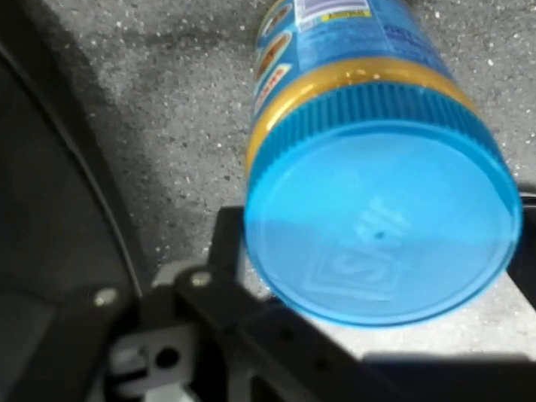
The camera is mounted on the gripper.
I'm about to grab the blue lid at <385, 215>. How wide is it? Around 6.9 cm.
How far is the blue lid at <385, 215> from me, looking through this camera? Around 14.1 cm.
